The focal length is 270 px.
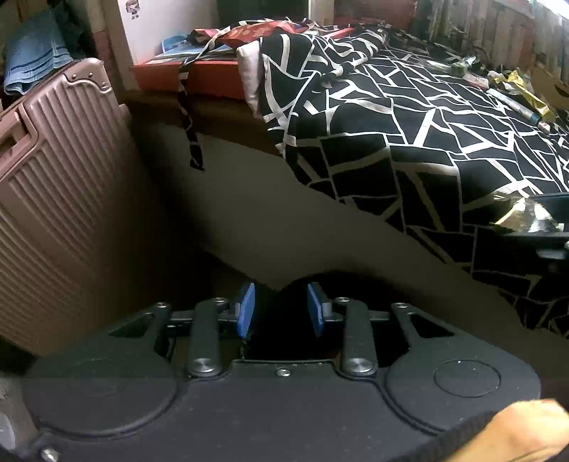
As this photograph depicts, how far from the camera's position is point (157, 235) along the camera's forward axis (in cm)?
56.1

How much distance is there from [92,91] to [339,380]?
46.0cm

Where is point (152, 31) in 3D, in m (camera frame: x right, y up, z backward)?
(-0.249, 0.367, -0.361)

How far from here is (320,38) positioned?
31.5 centimetres

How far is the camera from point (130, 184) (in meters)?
0.441

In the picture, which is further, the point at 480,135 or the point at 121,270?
the point at 121,270

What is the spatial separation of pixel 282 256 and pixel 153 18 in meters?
0.579

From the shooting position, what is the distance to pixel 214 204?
56.5 cm

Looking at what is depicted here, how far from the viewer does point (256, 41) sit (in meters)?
0.245

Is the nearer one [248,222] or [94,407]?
[94,407]

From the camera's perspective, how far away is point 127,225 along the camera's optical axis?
1.542 ft

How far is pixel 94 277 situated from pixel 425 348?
0.555m

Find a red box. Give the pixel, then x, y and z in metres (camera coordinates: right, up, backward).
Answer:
(198, 73), at (-0.114, 0.204, -0.305)

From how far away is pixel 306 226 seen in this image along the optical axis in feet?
1.515

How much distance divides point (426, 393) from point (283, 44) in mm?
333

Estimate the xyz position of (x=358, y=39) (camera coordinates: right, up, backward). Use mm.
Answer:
(139, 340, -389)

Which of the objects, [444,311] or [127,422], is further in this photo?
[444,311]

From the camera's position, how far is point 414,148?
9.04 inches
